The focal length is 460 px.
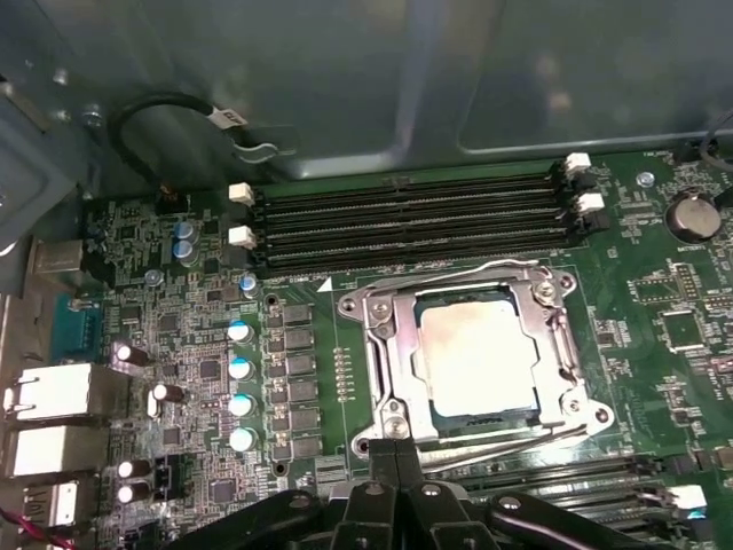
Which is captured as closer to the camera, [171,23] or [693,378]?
[171,23]

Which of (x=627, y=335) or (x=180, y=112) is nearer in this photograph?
(x=180, y=112)

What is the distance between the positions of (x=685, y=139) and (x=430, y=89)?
13.8 centimetres

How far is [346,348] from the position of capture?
0.607 feet

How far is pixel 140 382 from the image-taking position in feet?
0.59

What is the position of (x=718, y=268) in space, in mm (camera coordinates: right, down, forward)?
(158, -5, 200)

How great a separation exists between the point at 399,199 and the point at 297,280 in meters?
0.06

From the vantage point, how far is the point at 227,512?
0.16 m

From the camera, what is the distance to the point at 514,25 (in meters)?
0.14

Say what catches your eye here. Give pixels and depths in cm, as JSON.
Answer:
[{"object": "open metal-framed socket", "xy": [383, 345], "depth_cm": 18.1}, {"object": "cpu", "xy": [475, 359], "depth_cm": 17.7}]

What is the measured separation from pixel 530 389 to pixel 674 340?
7.0 cm

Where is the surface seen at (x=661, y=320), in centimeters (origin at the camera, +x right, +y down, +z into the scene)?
(12.6, 1.7, 19.2)

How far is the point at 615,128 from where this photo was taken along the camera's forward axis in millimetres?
204

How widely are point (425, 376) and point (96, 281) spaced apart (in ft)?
0.45

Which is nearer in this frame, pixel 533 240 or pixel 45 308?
pixel 45 308

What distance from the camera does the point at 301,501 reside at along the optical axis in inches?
4.04

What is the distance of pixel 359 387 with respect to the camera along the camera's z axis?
0.18 meters

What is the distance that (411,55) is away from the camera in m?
0.15
